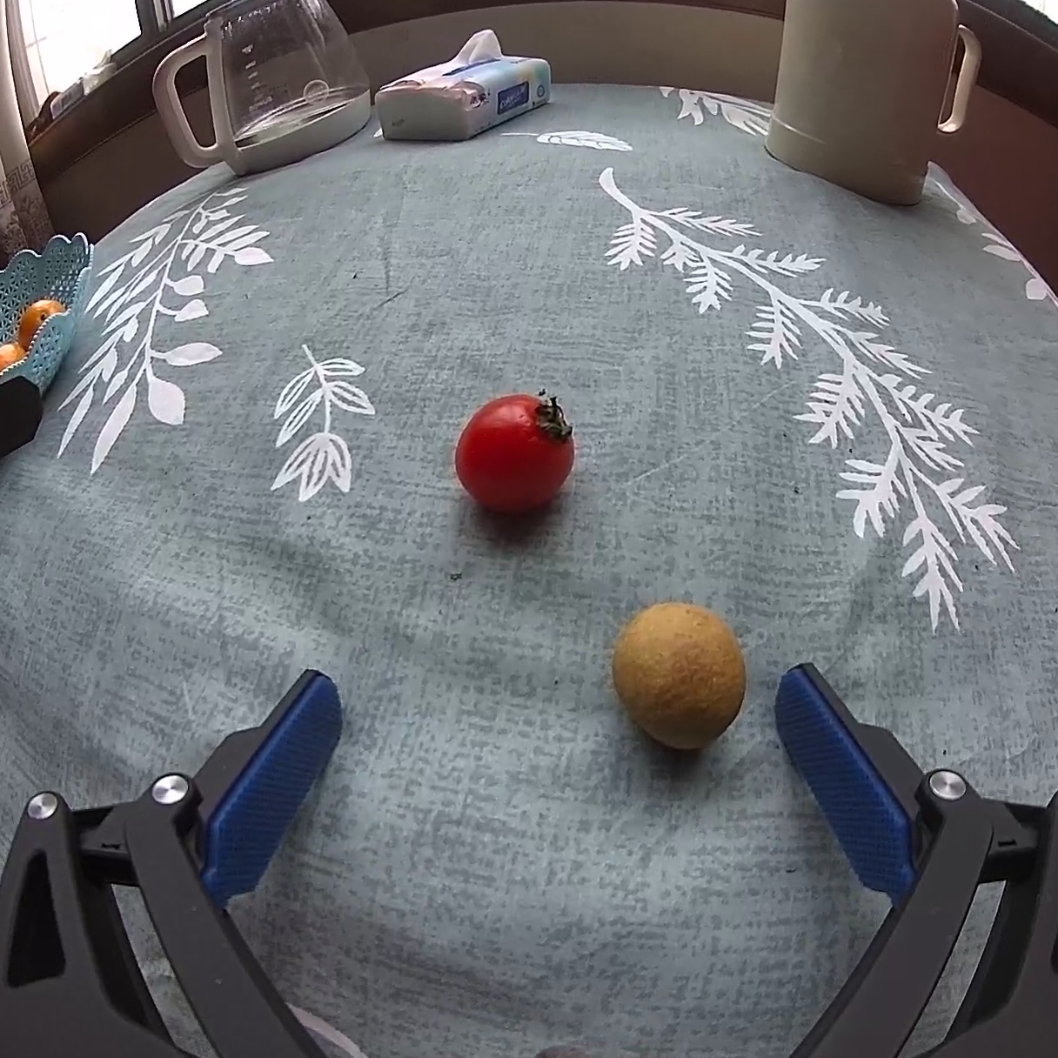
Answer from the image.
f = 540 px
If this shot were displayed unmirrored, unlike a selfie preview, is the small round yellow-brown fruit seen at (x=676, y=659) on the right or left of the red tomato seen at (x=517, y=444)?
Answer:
right
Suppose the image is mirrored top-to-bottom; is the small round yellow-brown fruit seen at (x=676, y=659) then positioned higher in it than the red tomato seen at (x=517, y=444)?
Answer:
yes
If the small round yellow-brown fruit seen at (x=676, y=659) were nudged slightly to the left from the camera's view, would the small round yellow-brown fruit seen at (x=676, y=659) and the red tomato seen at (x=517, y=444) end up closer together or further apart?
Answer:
closer together
